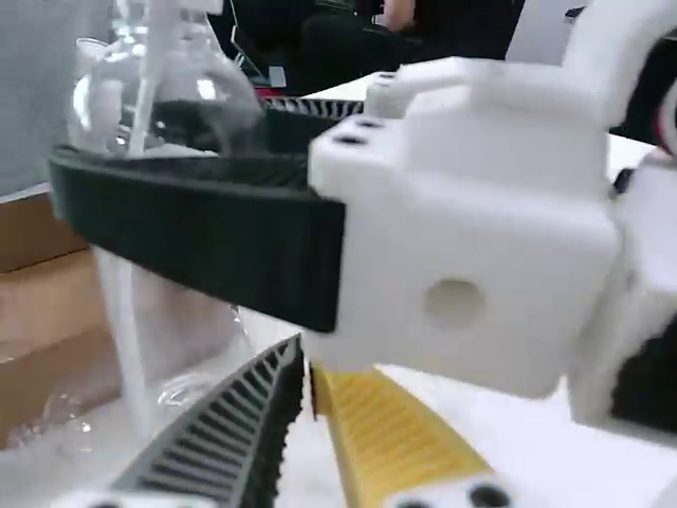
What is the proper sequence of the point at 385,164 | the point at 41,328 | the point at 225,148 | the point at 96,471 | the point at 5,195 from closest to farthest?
the point at 385,164 < the point at 225,148 < the point at 96,471 < the point at 41,328 < the point at 5,195

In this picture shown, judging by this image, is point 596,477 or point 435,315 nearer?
point 435,315

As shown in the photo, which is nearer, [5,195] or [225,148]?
[225,148]

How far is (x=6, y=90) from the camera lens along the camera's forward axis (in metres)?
0.36

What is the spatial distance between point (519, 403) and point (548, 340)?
0.21 meters

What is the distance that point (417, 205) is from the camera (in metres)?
0.07

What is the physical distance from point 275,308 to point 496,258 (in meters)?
0.04

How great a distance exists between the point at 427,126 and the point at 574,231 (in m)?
0.03

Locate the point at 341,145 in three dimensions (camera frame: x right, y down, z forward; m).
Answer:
(0.000, -0.016, 0.070)

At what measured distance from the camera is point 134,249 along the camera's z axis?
0.278 ft

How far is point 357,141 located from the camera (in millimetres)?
74

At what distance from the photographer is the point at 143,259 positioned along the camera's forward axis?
0.09m

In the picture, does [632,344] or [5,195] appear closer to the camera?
[632,344]

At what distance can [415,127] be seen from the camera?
7.7 centimetres

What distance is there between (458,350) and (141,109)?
0.276 feet

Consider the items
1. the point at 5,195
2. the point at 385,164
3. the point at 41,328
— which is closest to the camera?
the point at 385,164

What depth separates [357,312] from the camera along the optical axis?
0.08 metres

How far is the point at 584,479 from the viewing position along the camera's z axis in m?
0.23

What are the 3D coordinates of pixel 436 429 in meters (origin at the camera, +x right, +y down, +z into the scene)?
(0.019, 0.034, 0.094)

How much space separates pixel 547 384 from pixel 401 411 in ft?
0.11

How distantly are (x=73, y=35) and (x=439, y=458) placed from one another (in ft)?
1.42

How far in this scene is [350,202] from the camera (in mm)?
69

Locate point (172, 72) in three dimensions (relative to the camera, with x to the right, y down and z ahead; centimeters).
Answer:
(-3.8, -4.2, 11.0)
